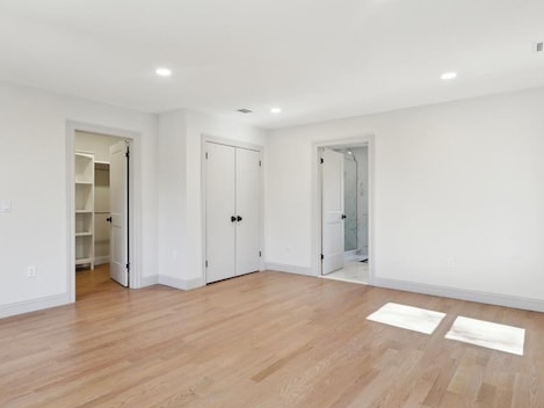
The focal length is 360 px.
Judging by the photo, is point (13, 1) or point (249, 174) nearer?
point (13, 1)

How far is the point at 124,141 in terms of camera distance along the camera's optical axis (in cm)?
515

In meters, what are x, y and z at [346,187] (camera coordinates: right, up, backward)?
(1.75, 0.40, -8.58)

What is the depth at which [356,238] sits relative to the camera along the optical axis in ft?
27.7

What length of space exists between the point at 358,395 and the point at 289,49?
2664 mm

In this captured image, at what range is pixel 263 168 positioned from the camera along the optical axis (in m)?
6.34

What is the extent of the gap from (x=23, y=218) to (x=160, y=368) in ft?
8.30

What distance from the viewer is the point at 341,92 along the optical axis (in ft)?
13.9

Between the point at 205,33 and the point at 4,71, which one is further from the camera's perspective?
the point at 4,71

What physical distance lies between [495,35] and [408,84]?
1.14m

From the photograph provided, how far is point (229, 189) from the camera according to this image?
566 centimetres

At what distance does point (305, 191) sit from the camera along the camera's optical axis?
597 cm

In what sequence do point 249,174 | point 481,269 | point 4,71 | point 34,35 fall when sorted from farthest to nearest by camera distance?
1. point 249,174
2. point 481,269
3. point 4,71
4. point 34,35

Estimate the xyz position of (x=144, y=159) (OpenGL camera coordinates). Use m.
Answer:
(-1.83, 0.64, -5.10)

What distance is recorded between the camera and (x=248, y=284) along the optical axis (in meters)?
5.32

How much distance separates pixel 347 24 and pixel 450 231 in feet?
10.3

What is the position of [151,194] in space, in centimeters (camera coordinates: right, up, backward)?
(-176, 14, -518)

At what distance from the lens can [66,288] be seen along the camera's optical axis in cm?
426

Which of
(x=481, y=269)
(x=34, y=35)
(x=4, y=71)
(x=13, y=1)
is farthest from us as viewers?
(x=481, y=269)

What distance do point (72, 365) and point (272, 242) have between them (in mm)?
4044

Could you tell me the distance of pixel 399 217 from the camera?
5.04 meters

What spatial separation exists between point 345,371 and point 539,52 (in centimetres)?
313

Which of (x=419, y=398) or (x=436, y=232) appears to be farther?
(x=436, y=232)
